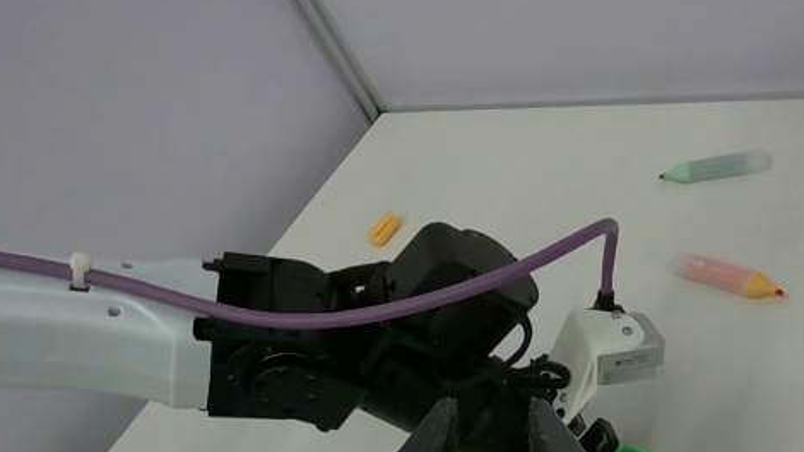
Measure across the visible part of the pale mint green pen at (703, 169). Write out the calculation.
Physical size ≈ 10.5 cm
Opposite edges: (661, 176), (770, 159)
Apparent size = √((770 − 661)² + (176 − 159)²) = 110 px
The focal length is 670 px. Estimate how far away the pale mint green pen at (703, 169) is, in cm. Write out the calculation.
Distance from the camera = focal length × physical size / apparent size = 670 × 10.5 / 110 = 64.0 cm
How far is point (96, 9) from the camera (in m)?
0.74
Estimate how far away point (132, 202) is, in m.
0.81
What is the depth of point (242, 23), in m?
0.88
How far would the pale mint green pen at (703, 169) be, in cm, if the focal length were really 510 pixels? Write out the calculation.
Distance from the camera = focal length × physical size / apparent size = 510 × 10.5 / 110 = 48.7 cm
